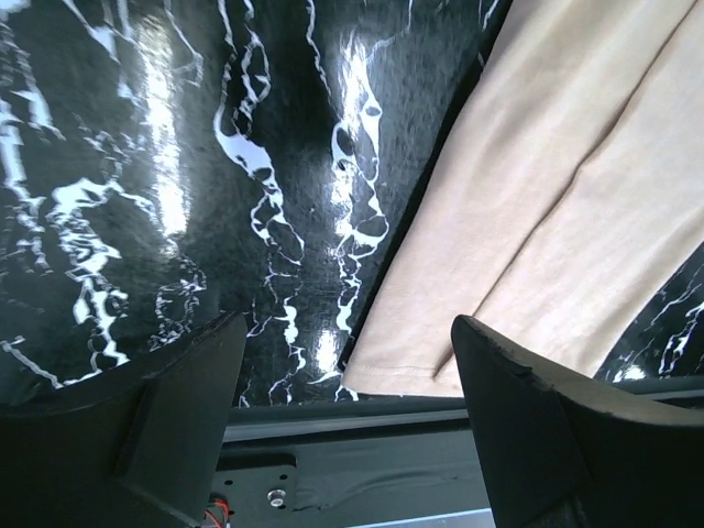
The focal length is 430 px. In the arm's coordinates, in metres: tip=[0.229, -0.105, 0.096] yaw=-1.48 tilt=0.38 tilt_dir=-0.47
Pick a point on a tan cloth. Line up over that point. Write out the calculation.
Tan cloth: pixel (561, 211)
Where the gripper would land: (313, 214)
Error right in the image ≈ 0.148 m
Error up in the image ≈ -0.007 m
Image right, in the arm's axes = (cos(yaw), sin(yaw)) = (cos(-1.48), sin(-1.48)) = (0.091, -0.996)
Image up, in the arm's axes = (-sin(yaw), cos(yaw)) = (0.996, 0.091)
Move = error right × image right + error up × image up = 0.148 × (0.091, -0.996) + (-0.007) × (0.996, 0.091) = (0.006, -0.148) m
New position = tip + move = (0.229, -0.105) + (0.006, -0.148) = (0.235, -0.253) m
Distance to move = √(0.006² + (-0.148)²) = 0.148 m
Already lined up (within 0.02 m)? 0.148 ≥ 0.02, so no
